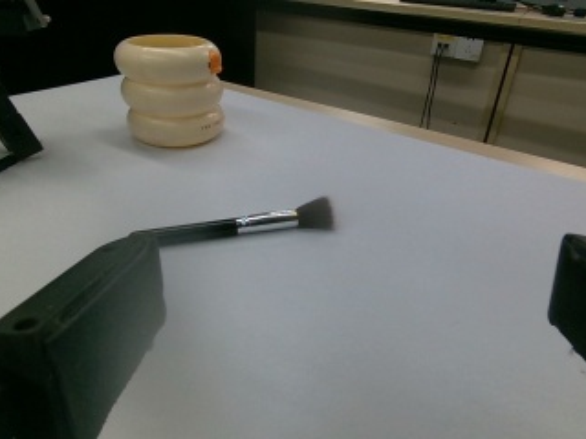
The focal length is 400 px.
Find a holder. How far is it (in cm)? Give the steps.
Position in the image: (171, 88)
Opposite edges: (121, 91), (222, 91)
Apparent size = 222 − 121 = 101 px
Physical size ≈ 9.8 cm
Depth = focal length × physical size ÷ apparent size = 400 × 9.8 ÷ 101 = 38.8 cm
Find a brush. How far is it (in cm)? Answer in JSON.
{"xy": [235, 224], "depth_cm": 28.9}
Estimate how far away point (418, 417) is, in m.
0.18
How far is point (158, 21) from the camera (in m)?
1.16
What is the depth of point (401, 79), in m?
1.53
